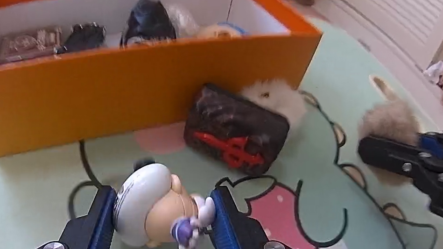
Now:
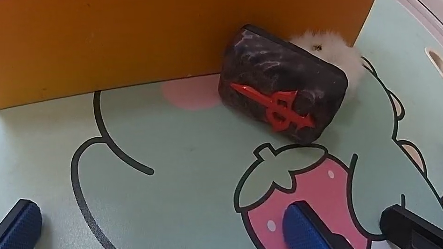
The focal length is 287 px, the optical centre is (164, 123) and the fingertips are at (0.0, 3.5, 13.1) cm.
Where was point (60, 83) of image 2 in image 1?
[51, 136]
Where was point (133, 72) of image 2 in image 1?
[112, 125]
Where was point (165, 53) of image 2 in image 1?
[139, 109]
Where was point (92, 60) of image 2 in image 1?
[79, 117]
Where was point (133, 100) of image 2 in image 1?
[114, 149]
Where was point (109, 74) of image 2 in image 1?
[92, 127]
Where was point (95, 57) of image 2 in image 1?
[82, 115]
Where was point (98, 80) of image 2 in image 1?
[82, 132]
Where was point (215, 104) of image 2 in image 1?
[181, 147]
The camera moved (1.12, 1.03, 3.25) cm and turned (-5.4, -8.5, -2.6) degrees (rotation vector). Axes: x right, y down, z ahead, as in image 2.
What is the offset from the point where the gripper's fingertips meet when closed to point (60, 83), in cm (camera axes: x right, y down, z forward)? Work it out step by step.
Match in image 1: (51, 136)
Lens distortion: small
With the camera's turn undone = (51, 136) rotated by (5.4, 8.5, 2.6) degrees = (98, 105)
Disparity in x = 98 - 60 = 38 px
Pixels from centre = 98 - 164 = -66 px
Depth = (focal length * move right - pixels from centre * move ahead) / disparity = (287 * 1.12 - (-66) * 3.25) / 38 = (321.44 - (-214.5)) / 38 = 535.94 / 38 = 14.1 cm
Right of the camera ~ -5.4 cm
Down from the camera ~ -2.0 cm
Offset = (right, down, depth) - fingertips = (-5.4, -2.0, 14.1) - (0.0, 3.5, 13.1) = (-5.4, -5.5, 1.0) cm
Between the fingers? no
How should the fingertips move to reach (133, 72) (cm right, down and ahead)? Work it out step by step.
Match in image 1: (112, 125)
Lens distortion: small
With the camera's turn undone = (112, 125) rotated by (5.4, 8.5, 2.6) degrees = (156, 97)
Disparity in y = 97 - 72 = 25 px
Pixels from centre = 97 - 123 = -26 px
Depth = (focal length * move down - pixels from centre * move ahead) / disparity = (287 * 1.03 - (-26) * 3.25) / 25 = (295.61 - (-84.5)) / 25 = 380.11 / 25 = 15.2 cm
Right of the camera = (x - centre x) * depth / focal length = (133 - 164) * 15.2 / 287 = -1.6 cm
Down from the camera = (y - centre y) * depth / focal length = (72 - 123) * 15.2 / 287 = -2.7 cm
Offset = (right, down, depth) - fingertips = (-1.6, -2.7, 15.2) - (0.0, 3.5, 13.1) = (-1.6, -6.2, 2.1) cm
Between the fingers? no
